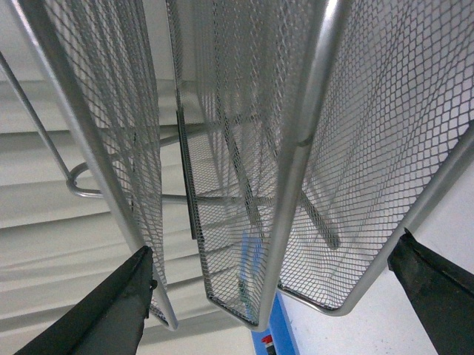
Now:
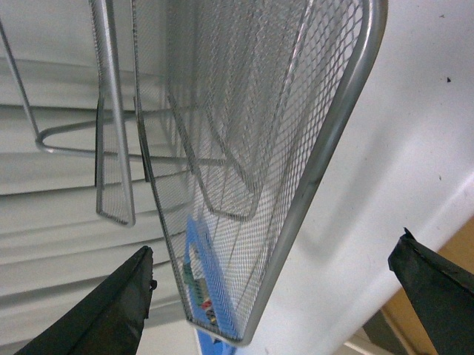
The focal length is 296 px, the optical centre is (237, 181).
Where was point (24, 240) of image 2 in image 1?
[77, 262]
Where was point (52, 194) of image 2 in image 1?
[99, 217]
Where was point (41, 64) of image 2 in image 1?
hidden
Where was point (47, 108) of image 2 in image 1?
hidden
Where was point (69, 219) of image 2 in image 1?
[119, 240]
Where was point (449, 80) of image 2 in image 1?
out of view
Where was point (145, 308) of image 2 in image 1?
on the gripper
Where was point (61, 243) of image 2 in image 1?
[113, 263]
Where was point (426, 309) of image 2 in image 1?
on the gripper
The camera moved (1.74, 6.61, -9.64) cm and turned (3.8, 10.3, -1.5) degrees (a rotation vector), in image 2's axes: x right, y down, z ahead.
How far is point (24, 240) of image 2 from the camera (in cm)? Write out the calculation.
In image 1: (77, 262)
Lens distortion: small
Without the rotation = (77, 262) rotated by (-3.8, -10.3, 1.5) degrees = (-8, 290)
Disparity in y = 290 - 240 = 50 px
Pixels from centre = 290 - 181 = 109 px
Depth = (focal length * move down - pixels from centre * move ahead) / disparity = (296 * 6.61 - 109 * (-9.64)) / 50 = (1956.56 - (-1050.76)) / 50 = 3007.32 / 50 = 60.1 cm
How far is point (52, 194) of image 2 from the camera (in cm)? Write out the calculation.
In image 1: (99, 217)
Lens distortion: small
Without the rotation = (99, 217) rotated by (-3.8, -10.3, 1.5) degrees = (24, 237)
Disparity in y = 237 - 194 = 43 px
Pixels from centre = 237 - 181 = 56 px
Depth = (focal length * move down - pixels from centre * move ahead) / disparity = (296 * 6.61 - 56 * (-9.64)) / 43 = (1956.56 - (-539.84)) / 43 = 2496.4 / 43 = 58.1 cm
